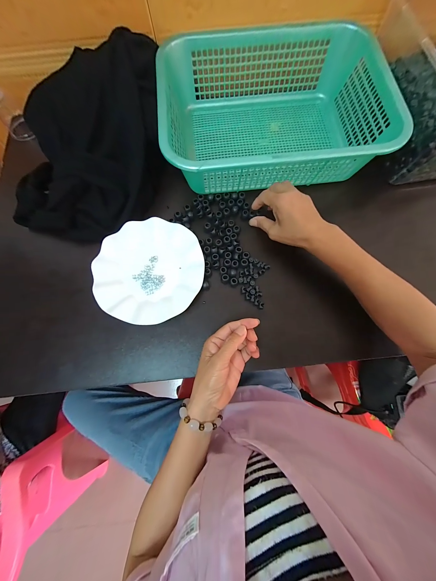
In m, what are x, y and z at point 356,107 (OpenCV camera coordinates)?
(0.265, -0.349, 0.374)

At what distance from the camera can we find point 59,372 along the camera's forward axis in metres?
0.326

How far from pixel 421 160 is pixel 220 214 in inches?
13.76

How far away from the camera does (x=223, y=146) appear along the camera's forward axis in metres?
0.424

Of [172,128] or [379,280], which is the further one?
[172,128]

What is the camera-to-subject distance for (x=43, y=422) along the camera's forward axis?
2.000 feet

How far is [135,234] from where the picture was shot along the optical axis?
35.2cm

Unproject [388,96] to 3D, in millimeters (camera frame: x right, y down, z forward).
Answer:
(277, -316, 319)

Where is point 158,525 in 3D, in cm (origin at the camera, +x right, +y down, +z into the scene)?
(-7.9, 30.8, 25.7)

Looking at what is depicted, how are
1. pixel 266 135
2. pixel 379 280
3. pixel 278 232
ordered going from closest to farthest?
1. pixel 379 280
2. pixel 278 232
3. pixel 266 135

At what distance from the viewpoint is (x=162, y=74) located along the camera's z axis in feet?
1.099

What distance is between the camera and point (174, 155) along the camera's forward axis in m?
0.294

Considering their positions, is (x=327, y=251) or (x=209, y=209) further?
(x=209, y=209)

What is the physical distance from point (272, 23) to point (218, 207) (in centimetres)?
33.8

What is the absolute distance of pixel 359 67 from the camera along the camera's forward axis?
363 millimetres

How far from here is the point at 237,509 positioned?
0.182 meters

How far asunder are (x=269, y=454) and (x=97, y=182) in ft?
1.559

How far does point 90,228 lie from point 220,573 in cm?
45.5

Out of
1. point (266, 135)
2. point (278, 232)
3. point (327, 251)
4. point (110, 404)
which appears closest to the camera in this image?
point (327, 251)

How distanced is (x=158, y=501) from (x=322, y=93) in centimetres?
80.1

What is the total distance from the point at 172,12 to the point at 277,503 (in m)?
0.719

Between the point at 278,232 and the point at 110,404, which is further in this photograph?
the point at 110,404

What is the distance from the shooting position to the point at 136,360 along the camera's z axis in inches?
12.64
